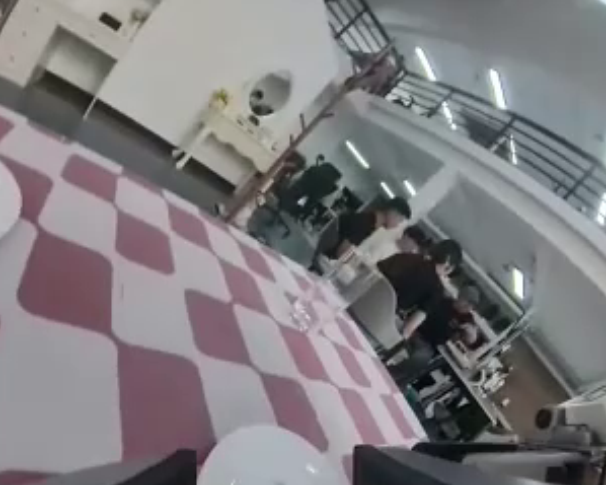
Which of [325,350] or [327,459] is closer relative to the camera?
[327,459]

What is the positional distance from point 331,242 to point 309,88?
7.671 ft

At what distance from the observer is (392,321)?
1572 mm

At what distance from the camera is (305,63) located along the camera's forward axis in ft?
11.599

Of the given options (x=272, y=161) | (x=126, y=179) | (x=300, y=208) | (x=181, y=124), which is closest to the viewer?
(x=126, y=179)

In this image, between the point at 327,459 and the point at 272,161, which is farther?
the point at 272,161

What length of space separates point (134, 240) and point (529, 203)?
4257 millimetres

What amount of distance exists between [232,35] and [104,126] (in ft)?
5.196

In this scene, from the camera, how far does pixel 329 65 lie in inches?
145.51

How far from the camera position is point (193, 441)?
6.19 inches

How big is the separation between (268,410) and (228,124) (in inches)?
131.29

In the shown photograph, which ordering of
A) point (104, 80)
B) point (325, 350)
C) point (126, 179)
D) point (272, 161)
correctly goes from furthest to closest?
point (272, 161)
point (104, 80)
point (325, 350)
point (126, 179)

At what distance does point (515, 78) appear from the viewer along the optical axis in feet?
17.913

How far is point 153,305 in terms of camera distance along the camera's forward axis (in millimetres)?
229

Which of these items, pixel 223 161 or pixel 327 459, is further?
pixel 223 161

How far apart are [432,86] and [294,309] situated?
659.9 cm

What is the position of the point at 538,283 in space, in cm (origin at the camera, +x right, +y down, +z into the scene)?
(380.6, 50.5, 435.2)

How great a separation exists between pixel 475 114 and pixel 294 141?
4.525 meters

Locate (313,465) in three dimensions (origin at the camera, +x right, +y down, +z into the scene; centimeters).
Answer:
(1.2, 17.7, 20.5)

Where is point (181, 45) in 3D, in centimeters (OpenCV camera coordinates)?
(-115.3, -201.9, 277.2)

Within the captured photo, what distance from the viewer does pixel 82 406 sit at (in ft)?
0.399

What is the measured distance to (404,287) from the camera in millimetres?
1638

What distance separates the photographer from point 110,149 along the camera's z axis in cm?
226.2
